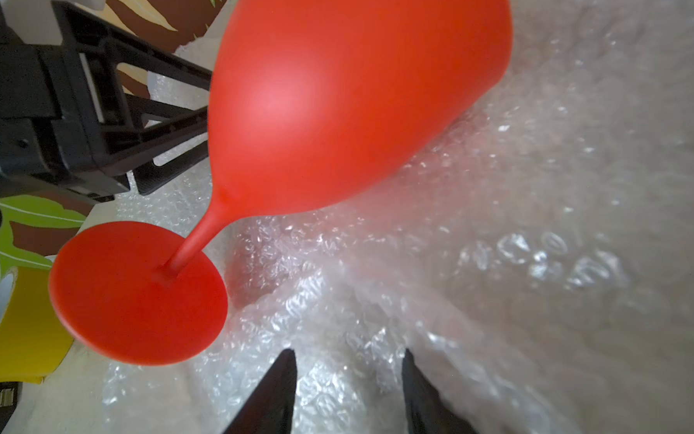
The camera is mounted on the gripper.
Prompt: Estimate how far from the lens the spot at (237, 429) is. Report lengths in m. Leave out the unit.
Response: 0.061

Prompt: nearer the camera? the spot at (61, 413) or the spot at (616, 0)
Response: spot at (616, 0)

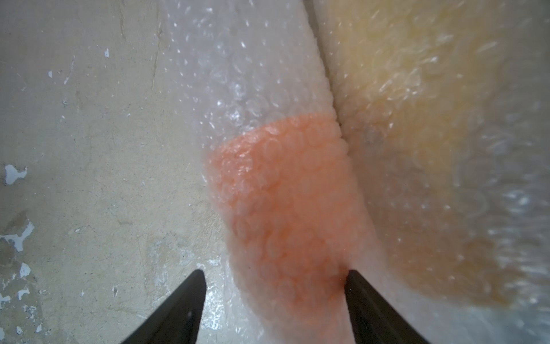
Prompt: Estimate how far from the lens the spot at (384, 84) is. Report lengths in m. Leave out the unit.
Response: 0.086

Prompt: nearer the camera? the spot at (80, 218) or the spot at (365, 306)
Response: spot at (365, 306)

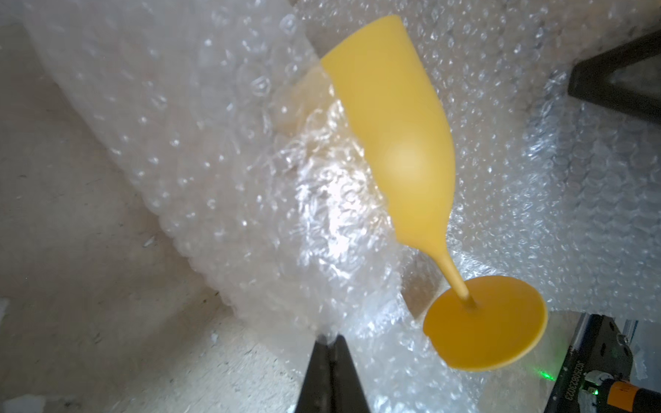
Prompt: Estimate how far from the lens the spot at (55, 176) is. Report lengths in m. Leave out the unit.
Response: 0.120

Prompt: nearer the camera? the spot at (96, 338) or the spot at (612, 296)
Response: spot at (96, 338)

